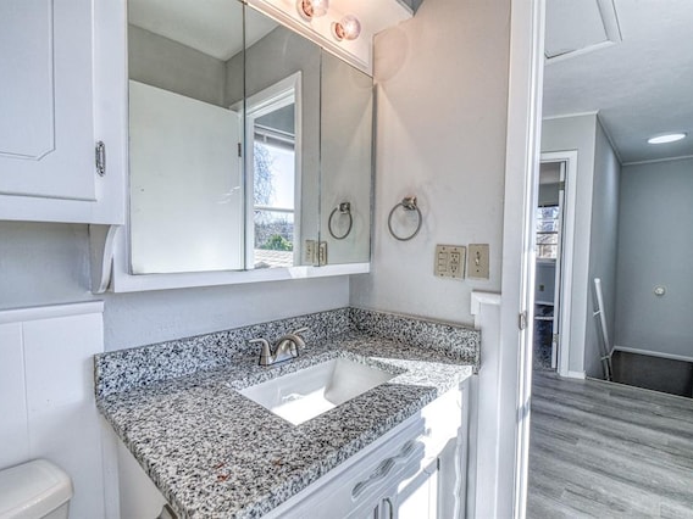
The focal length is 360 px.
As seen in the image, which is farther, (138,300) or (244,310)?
(244,310)

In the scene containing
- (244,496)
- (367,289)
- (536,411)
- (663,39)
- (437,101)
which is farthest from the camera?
(536,411)

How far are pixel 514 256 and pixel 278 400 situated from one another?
91cm

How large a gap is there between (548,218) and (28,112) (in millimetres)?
6525

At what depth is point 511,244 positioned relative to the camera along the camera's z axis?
1175 millimetres

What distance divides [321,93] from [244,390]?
110cm

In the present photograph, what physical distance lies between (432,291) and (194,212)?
89cm

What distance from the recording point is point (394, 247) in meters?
1.50

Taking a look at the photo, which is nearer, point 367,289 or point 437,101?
point 437,101

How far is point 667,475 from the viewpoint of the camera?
1.90 m

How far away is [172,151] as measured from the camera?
1017mm

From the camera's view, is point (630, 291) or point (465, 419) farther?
point (630, 291)

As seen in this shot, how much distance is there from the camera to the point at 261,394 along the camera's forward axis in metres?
1.13

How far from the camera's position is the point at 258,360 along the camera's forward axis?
1.22 meters

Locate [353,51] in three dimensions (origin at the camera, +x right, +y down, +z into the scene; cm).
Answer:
(3, -84, 145)

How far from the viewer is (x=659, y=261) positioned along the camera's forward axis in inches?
185

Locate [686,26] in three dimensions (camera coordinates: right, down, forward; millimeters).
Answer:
(1761, -1208, 1797)

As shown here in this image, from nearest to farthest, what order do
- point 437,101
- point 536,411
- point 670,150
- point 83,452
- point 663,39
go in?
point 83,452 → point 437,101 → point 663,39 → point 536,411 → point 670,150

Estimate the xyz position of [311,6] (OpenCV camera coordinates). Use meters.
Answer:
(-0.12, -0.87, 1.24)

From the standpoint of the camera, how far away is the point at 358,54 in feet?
4.83

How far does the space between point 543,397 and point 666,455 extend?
88 cm

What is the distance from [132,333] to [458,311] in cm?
106

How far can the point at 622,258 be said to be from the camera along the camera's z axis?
4976 mm
